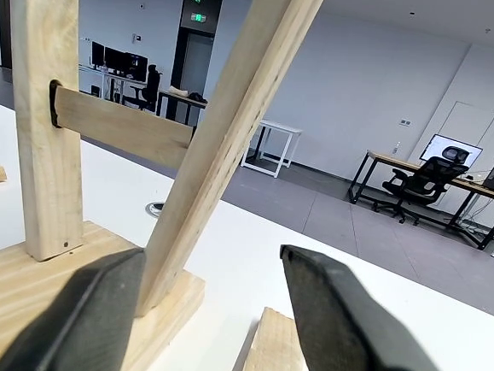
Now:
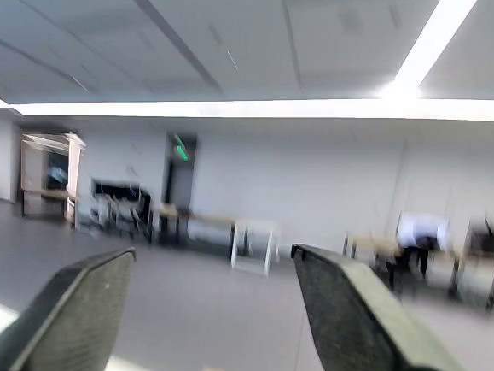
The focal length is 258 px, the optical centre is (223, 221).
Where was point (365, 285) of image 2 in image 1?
on the gripper
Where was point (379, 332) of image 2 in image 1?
on the gripper
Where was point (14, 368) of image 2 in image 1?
on the gripper
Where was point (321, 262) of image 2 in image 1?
on the gripper
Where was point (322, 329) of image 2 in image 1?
on the gripper
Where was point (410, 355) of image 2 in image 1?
on the gripper
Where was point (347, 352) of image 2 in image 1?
on the gripper
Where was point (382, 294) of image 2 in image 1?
on the gripper
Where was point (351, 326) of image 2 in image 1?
on the gripper
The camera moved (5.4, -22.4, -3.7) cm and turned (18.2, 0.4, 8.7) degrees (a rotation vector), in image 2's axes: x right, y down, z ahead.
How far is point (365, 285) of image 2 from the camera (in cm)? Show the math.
Same point in image 1: it moves with the camera, so can't triangulate
Depth by eye ≈ 6.6 cm
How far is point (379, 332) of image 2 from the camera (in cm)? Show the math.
Same point in image 1: it moves with the camera, so can't triangulate
Depth by eye ≈ 5.7 cm
